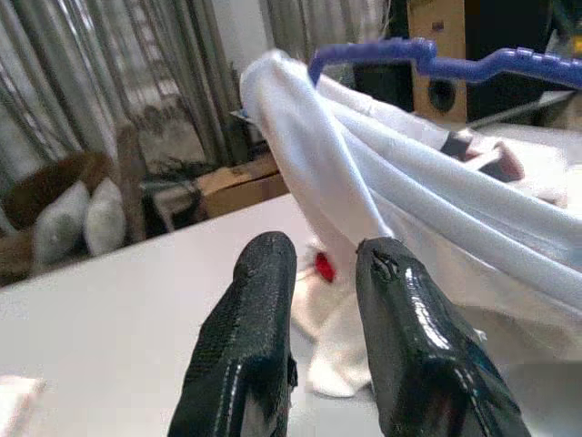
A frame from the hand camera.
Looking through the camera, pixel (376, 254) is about 8.4 centimetres away.
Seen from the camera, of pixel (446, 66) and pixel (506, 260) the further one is pixel (506, 260).
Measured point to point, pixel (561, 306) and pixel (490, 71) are 11.5 centimetres apart.
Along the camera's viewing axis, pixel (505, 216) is 18.1 centimetres out.
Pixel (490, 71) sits 14.6 centimetres from the camera.
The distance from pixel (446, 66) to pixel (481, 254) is 9.4 centimetres.
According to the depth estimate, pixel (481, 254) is 18.6 centimetres from the camera.
